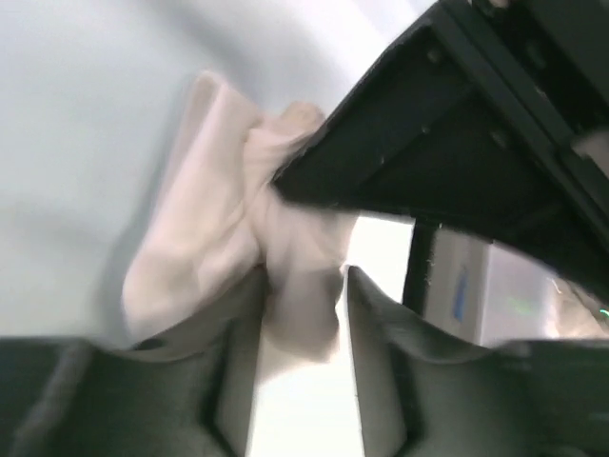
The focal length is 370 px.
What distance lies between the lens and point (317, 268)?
0.138 meters

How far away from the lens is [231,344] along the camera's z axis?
9.9 centimetres

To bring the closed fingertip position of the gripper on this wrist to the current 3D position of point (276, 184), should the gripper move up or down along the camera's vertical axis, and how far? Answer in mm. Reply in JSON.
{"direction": "up", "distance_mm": 35}

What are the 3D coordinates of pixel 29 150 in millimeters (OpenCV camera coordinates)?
(-72, -21, 95)

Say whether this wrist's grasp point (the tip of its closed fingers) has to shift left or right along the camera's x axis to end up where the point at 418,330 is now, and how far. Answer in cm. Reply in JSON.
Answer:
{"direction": "right", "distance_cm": 2.7}

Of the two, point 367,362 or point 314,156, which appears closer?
point 367,362

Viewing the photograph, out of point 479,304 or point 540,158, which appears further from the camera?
point 479,304

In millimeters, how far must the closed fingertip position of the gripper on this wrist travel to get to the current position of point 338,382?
82

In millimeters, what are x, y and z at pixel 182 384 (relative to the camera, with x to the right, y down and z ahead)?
(-21, 26, 62)

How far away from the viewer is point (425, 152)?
11.4 cm

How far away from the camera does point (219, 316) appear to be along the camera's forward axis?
0.312 feet

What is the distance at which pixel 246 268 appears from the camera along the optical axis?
0.135 metres

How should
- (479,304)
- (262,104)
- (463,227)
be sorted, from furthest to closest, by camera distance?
(479,304) > (262,104) > (463,227)

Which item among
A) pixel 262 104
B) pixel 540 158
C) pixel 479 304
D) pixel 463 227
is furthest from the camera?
pixel 479 304

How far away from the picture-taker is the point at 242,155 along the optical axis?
0.454 ft

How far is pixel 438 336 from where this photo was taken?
80 mm

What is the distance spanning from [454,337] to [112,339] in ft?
0.316

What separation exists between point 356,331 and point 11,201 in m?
0.112

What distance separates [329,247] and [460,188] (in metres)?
0.051

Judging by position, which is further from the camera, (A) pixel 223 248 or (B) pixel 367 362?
(A) pixel 223 248

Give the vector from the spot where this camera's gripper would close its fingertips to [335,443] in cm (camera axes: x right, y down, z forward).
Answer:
(1.7, 9.6, 4.9)

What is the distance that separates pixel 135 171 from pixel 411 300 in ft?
0.727

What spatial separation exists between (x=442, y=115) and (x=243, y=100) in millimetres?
71

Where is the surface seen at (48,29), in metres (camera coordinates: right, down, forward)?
(-0.069, -0.054, 0.098)

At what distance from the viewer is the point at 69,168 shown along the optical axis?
0.102 meters

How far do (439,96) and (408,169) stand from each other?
0.023m

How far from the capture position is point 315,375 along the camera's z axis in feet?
0.602
